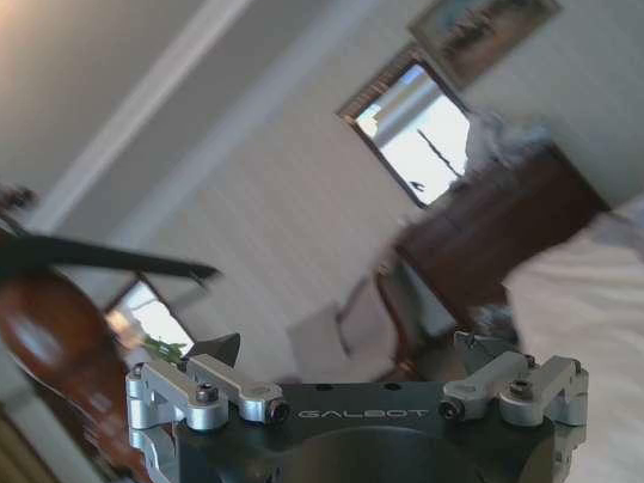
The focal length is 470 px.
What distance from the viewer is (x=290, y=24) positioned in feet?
10.344

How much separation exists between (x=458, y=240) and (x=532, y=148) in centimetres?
70.1

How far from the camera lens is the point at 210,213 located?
4.003 metres

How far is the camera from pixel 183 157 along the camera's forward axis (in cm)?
377.1

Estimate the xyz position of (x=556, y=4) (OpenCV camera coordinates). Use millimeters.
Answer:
(1503, -1524, 2972)

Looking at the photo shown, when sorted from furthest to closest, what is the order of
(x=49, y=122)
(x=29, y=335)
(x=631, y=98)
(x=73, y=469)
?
(x=73, y=469)
(x=631, y=98)
(x=49, y=122)
(x=29, y=335)

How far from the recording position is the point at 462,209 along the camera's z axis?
2947 millimetres

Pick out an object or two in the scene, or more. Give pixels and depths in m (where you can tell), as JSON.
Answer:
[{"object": "dark-red wooden post", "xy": [47, 325], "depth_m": 0.417}, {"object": "thin black clothes hanger", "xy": [93, 255]}]

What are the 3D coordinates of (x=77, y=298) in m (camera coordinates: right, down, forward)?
(-0.231, 0.054, 0.444)

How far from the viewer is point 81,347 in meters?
0.424

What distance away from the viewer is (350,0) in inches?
130.11

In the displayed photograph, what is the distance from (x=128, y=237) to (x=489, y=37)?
3.351 metres

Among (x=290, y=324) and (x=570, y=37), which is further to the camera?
(x=290, y=324)

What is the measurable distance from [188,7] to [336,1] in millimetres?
1214

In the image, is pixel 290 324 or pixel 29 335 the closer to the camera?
pixel 29 335

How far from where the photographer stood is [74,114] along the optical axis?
2592mm

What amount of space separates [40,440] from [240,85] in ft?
11.139

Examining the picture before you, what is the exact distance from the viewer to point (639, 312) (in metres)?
0.907
